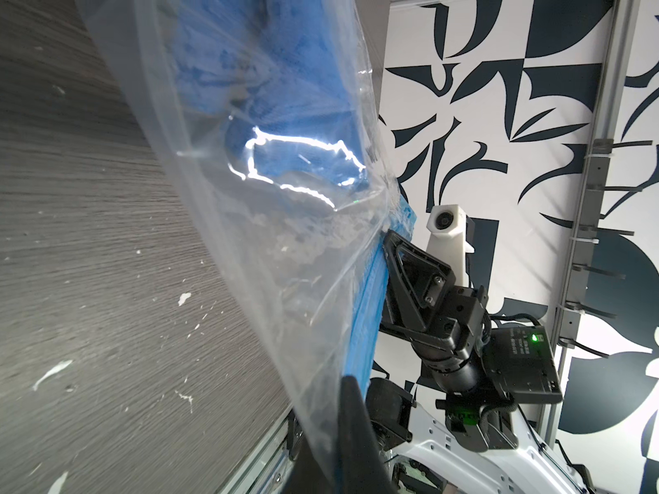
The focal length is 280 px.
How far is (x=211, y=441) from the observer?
0.257 meters

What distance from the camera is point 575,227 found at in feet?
1.822

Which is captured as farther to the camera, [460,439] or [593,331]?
[593,331]

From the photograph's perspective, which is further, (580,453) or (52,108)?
(580,453)

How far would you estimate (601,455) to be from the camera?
1.944 feet

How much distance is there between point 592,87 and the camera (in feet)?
1.742

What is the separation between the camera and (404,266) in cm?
24.8

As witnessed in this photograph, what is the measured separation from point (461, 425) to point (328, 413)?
0.286 meters

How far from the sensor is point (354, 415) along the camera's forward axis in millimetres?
76

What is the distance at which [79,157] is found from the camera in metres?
0.137

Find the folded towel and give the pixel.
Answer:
[272, 107]

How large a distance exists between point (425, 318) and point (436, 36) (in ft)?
2.218

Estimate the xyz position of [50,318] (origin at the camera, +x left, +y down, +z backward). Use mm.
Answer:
(135, 32, -137)

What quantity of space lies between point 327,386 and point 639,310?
766mm

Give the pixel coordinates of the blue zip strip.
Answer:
(365, 316)

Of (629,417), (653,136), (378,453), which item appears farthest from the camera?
(629,417)

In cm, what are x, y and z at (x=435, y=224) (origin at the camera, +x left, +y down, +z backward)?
(-11.2, -2.3, -28.9)

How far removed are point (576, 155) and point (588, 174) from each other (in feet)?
0.163

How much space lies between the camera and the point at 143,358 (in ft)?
0.606
